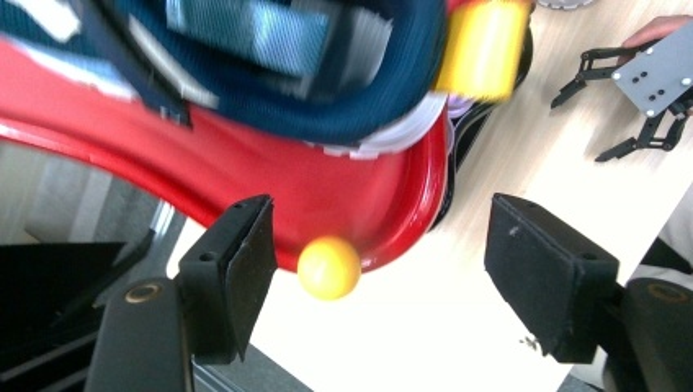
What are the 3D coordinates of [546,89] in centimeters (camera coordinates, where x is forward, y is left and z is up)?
(44.9, -25.5, 13.7)

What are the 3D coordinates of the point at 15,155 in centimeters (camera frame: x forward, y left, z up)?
(147.9, 139.2, 16.9)

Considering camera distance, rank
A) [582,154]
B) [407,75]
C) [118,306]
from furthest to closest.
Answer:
[582,154], [407,75], [118,306]

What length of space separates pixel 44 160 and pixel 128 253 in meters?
0.551

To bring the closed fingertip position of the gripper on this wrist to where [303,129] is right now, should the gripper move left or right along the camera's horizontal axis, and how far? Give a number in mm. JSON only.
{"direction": "left", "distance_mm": 23}

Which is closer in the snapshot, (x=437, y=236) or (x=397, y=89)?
(x=397, y=89)

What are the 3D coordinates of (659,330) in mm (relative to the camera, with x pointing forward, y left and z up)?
(55, -48, -21)

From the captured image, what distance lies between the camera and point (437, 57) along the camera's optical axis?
0.084 meters

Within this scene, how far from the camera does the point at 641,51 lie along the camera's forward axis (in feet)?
1.145

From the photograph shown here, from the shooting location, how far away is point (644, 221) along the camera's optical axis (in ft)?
1.371

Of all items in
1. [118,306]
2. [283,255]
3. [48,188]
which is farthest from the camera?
[48,188]

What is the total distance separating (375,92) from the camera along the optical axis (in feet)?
0.299

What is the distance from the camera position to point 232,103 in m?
0.117

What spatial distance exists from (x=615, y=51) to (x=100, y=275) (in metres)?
1.569

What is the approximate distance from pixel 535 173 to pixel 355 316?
31.5cm

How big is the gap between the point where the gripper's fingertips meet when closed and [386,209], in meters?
0.082

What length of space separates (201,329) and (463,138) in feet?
1.478

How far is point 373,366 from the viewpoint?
514 millimetres

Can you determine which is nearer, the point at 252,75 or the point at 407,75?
the point at 407,75

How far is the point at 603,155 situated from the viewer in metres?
0.416

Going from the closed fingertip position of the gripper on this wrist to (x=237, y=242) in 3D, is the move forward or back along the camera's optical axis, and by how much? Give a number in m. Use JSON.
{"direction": "back", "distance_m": 0.035}

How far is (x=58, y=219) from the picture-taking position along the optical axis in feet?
4.691

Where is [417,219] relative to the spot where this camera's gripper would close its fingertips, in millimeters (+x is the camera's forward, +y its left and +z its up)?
(72, -27, -5)

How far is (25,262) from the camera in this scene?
1052 millimetres

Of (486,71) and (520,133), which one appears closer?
(486,71)

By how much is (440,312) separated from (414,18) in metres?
0.467

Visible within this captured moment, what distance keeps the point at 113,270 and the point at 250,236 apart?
4.954 ft
